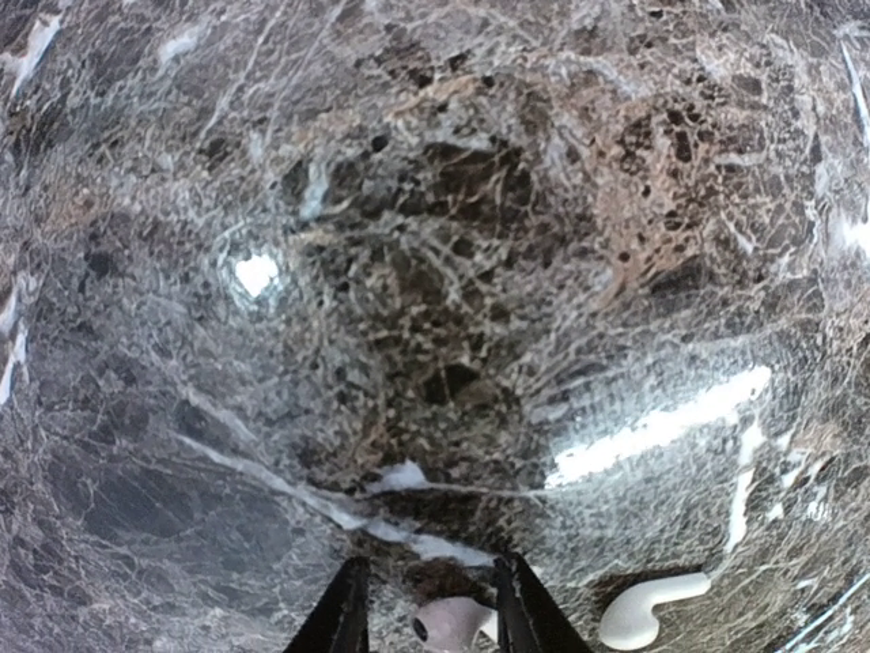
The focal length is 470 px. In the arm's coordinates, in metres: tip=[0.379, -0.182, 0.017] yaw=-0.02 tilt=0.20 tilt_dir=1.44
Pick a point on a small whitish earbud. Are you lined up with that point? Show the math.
Small whitish earbud: at (449, 625)
Spot straight below the gripper: (434, 571)
Offset right in the image ≈ 0.003 m
Offset up in the image ≈ -0.014 m
Image right, in the arm's axes = (cos(yaw), sin(yaw)) = (cos(-0.02), sin(-0.02)) = (1.000, -0.020)
Image up, in the arm's axes = (-sin(yaw), cos(yaw)) = (0.020, 1.000)
Move = offset right × image right + offset up × image up = 0.003 × (1.000, -0.020) + (-0.014) × (0.020, 1.000) = (0.003, -0.014) m
New position = tip + move = (0.379, -0.182) + (0.003, -0.014) = (0.382, -0.196) m
Distance to move = √(0.003² + (-0.014)²) = 0.014 m
Lined up (within 0.02 m)? 0.014 < 0.02, so yes
